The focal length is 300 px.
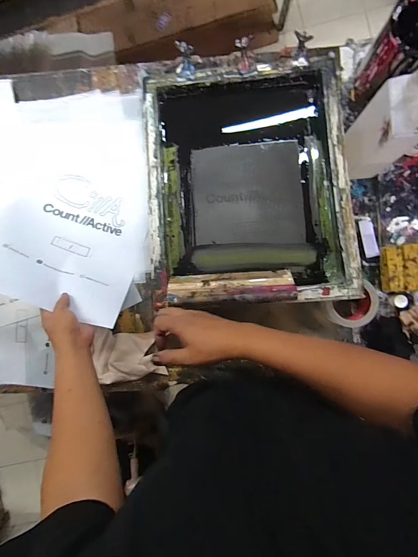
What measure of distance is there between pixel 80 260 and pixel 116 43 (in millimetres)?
1484

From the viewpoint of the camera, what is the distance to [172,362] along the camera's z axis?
41.8cm

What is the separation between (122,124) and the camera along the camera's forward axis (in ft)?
2.279

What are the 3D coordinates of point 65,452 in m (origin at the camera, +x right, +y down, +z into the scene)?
(-0.185, 0.225, 0.382)

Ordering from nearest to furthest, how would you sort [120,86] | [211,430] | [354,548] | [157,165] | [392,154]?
[354,548] < [211,430] < [392,154] < [157,165] < [120,86]

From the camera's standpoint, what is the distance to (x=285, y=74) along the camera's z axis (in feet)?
2.036

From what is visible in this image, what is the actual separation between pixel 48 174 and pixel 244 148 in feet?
1.537

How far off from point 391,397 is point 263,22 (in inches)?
77.70

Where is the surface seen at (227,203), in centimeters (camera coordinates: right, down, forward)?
(4.1, -16.1, 63.8)

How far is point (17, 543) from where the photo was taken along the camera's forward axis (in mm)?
295

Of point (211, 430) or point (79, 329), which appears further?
point (79, 329)

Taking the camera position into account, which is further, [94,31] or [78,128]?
[94,31]

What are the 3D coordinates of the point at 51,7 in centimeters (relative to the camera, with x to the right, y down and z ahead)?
(-60.9, -104.9, 114.6)

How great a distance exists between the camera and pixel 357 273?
0.560 metres

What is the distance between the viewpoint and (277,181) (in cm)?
63.2

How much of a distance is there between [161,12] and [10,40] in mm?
753

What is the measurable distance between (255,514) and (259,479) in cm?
3.9

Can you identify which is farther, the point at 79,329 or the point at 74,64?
the point at 74,64

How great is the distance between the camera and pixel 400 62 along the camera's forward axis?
0.527m

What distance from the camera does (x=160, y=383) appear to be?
0.678 metres

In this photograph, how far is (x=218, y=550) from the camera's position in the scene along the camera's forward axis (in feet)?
1.233

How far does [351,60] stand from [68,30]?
5.075 ft

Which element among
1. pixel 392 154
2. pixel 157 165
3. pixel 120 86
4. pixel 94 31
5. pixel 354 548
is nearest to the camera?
pixel 354 548
